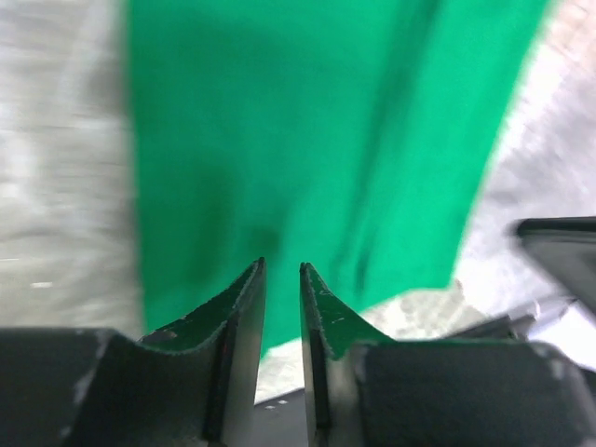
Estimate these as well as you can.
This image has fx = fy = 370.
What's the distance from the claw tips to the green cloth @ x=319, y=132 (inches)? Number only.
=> 2.5
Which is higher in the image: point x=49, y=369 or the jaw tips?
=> the jaw tips
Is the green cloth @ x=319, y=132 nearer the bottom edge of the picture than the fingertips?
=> no
